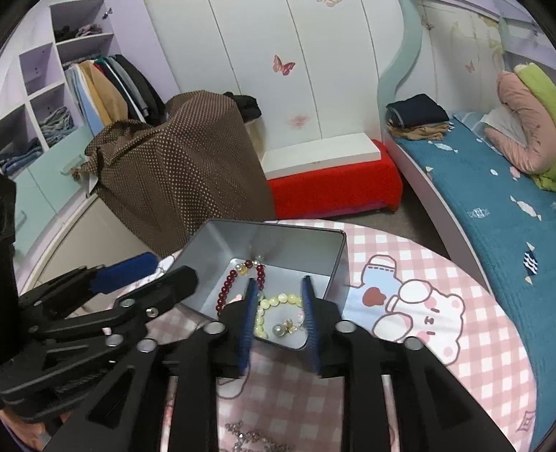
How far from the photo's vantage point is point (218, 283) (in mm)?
247

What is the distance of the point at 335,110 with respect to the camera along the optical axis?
117.1cm

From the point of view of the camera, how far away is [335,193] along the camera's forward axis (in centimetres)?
113.1

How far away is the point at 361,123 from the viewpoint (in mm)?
1201

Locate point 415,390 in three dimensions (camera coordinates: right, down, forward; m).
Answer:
(0.040, 0.047, 0.042)

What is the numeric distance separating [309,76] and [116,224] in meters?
1.228

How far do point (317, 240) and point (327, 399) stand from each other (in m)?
0.130

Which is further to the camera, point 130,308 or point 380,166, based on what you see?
point 380,166

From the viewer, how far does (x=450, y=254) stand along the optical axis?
0.606m

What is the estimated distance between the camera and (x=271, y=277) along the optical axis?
0.233 m

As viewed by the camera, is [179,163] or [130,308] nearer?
[130,308]

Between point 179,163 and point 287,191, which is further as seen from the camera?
point 287,191

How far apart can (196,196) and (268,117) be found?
82.0cm

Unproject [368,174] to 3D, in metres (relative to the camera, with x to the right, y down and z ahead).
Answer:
(0.456, -0.261, 1.045)

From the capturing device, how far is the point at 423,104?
34.05 inches

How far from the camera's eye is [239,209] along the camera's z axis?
848 mm

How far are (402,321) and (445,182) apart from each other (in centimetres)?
76.8

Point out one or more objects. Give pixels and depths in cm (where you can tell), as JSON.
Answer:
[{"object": "red bench", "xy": [336, 187], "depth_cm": 111.0}, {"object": "open silver tin", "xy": [281, 241], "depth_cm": 20.0}, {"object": "dark red bead bracelet", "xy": [227, 285]}, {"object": "bed", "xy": [498, 201]}, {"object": "brown dotted cover", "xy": [180, 165], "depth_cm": 60.6}, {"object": "pale yellow bead bracelet", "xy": [281, 299]}]
